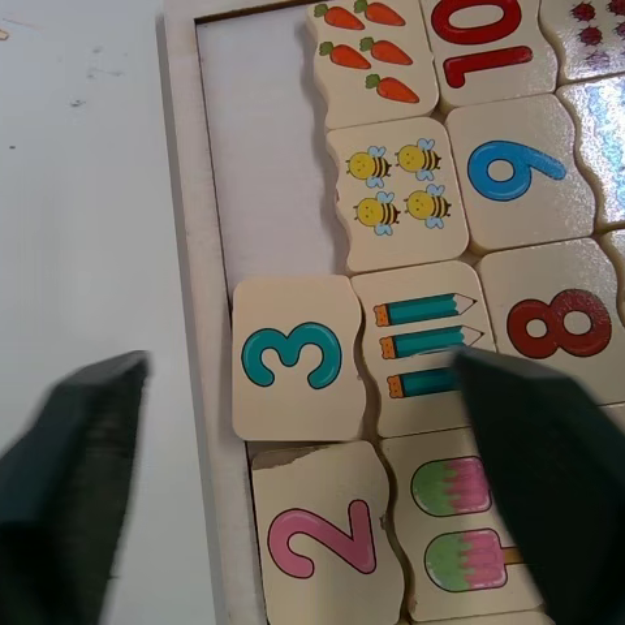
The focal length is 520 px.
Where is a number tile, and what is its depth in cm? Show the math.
Pixel: (332, 572)
Edges: (260, 546), (384, 531)
Size in pixels = sqrt((384 - 260)**2 + (546 - 531)**2) = 125 px
True size ~ 2.6 cm
Depth = focal length * true size / size in pixels = 520 * 2.6 / 125 = 10.8 cm
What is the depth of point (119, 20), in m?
0.141
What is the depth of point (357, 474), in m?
0.107
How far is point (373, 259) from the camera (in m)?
0.115
